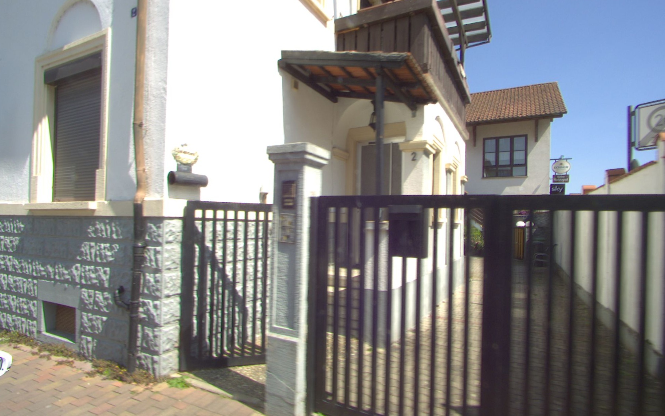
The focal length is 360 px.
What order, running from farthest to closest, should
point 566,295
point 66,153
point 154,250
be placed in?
point 566,295, point 66,153, point 154,250

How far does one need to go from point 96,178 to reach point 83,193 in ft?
1.53

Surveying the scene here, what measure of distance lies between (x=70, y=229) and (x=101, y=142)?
1.00 metres

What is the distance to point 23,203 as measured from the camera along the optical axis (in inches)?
172

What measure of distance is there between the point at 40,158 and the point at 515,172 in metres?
20.9

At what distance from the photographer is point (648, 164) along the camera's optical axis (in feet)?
12.5

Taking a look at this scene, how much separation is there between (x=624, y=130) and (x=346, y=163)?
14.0 feet

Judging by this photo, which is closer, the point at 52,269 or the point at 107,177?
the point at 107,177

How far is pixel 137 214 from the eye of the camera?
319 centimetres

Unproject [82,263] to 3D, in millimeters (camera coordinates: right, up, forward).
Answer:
(-2629, -561, 3711)

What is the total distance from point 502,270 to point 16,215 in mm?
13163

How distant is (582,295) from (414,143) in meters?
5.03

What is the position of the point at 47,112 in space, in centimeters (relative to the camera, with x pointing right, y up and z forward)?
(-346, 111, 432)

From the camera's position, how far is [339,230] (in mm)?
2557

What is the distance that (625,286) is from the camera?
4.75 m

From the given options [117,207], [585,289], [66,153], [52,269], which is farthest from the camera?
[585,289]

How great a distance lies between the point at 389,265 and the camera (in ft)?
13.0

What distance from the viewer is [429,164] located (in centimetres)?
570

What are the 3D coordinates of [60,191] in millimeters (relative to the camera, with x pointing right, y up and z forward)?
(-3262, 193, 4249)

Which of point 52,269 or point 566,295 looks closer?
point 52,269

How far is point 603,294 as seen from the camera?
19.3ft

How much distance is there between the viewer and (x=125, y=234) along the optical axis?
3.36 meters
